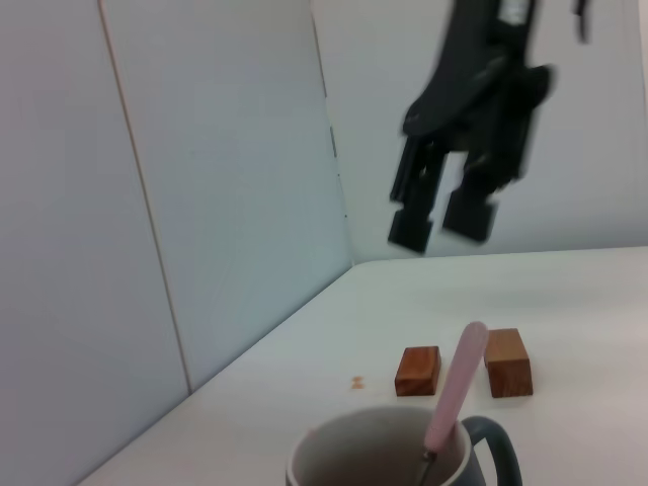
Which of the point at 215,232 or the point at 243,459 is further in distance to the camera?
the point at 215,232

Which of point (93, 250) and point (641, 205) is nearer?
point (93, 250)

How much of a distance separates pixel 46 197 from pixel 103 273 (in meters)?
0.076

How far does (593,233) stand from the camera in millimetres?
774

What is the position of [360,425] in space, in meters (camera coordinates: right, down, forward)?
(0.021, 0.085, 0.293)

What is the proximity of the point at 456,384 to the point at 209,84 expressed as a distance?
1.455 ft

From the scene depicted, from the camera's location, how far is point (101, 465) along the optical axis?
18.90 inches

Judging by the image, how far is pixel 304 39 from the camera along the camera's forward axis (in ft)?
2.653

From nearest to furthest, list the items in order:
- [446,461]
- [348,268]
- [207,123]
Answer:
1. [446,461]
2. [207,123]
3. [348,268]

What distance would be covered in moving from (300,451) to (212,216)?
1.240 ft

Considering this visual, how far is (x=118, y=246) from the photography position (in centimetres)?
50.8

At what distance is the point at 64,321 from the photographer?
1.502ft

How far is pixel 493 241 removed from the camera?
2.715 ft

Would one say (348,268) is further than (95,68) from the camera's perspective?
Yes

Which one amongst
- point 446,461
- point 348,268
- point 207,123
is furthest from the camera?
point 348,268

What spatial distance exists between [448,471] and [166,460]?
270 millimetres

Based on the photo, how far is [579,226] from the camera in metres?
0.777

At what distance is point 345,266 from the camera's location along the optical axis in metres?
0.891

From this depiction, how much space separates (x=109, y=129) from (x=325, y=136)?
1.296 feet

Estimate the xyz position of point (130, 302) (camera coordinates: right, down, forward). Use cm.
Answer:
(-15.6, 4.7, 51.6)

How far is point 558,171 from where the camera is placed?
76.7 cm

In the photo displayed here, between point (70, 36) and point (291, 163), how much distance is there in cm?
33.2

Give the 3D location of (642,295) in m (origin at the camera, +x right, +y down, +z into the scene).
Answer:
(0.311, 0.047, 0.596)
